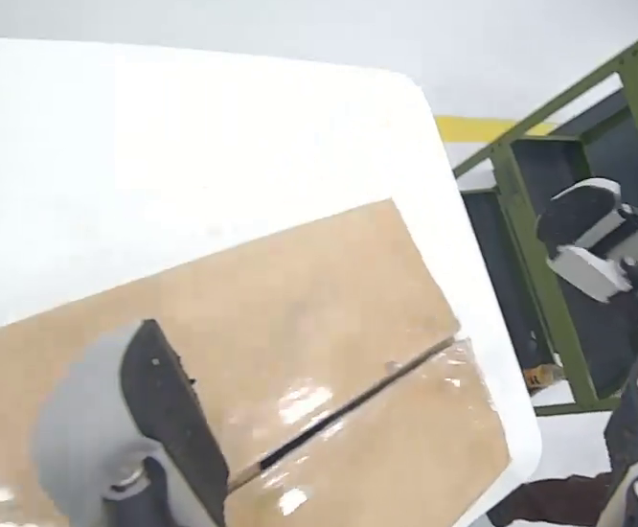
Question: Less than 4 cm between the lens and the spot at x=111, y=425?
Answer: no

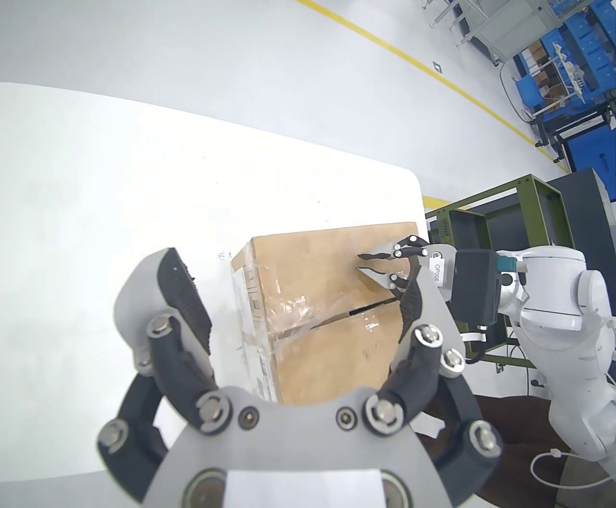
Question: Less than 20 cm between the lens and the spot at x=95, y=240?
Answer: no

